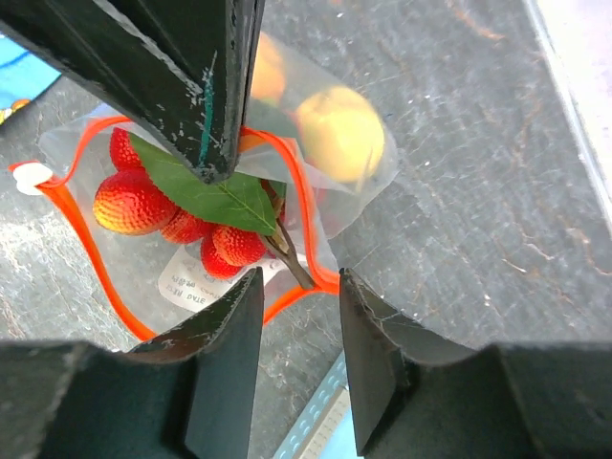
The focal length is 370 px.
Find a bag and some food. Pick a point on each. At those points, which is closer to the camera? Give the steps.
Bag: at (298, 163), depth ≈ 14.4 cm
Food: at (130, 207), depth ≈ 18.7 cm
Depths: 14.4 < 18.7
Closer to the camera: bag
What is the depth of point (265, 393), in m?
0.337
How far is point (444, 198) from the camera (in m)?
0.412
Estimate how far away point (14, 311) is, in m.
0.296
